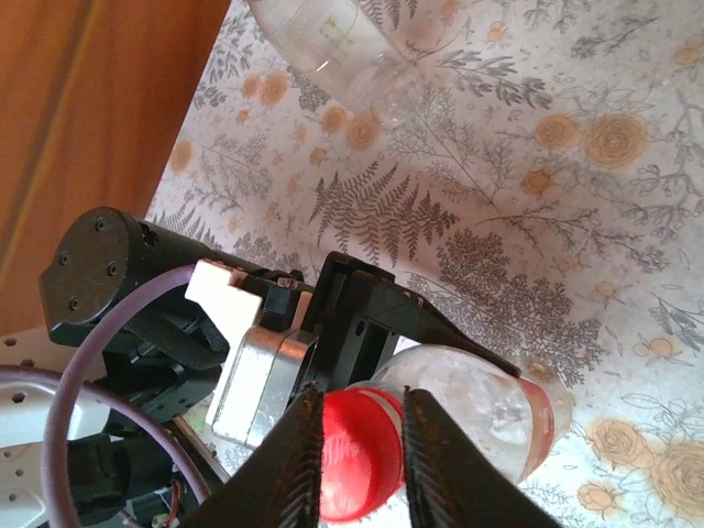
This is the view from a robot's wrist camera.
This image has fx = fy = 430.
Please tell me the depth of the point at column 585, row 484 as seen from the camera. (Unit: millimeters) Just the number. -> 281
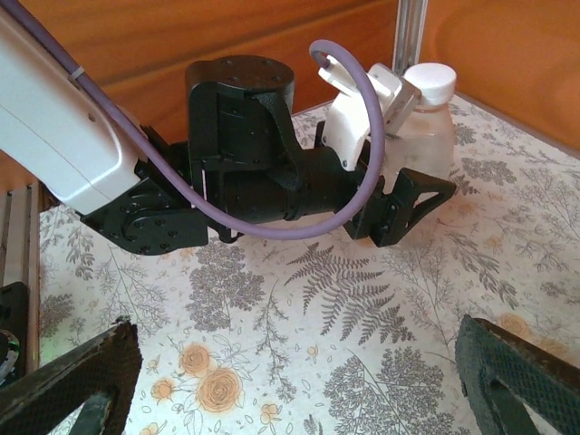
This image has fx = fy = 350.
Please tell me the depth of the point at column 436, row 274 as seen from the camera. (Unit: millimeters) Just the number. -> 385
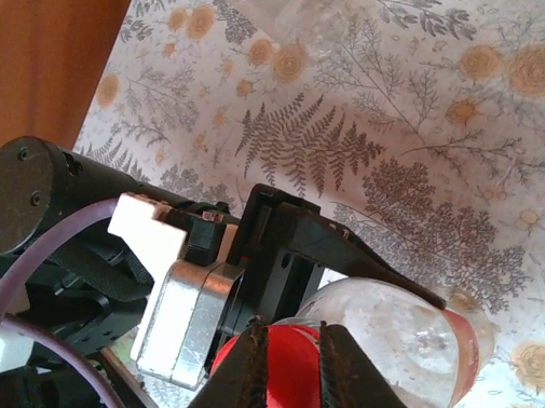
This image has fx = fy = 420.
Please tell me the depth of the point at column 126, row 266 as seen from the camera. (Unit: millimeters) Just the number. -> 222
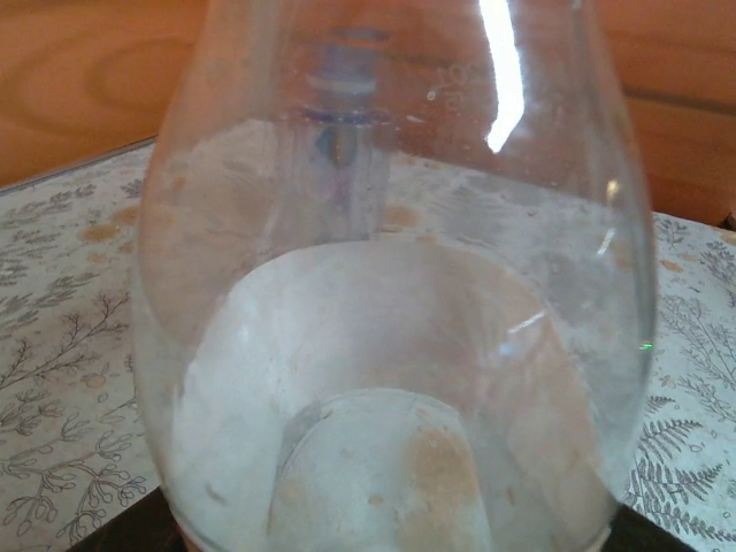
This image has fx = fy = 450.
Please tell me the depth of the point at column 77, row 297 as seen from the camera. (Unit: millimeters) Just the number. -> 305
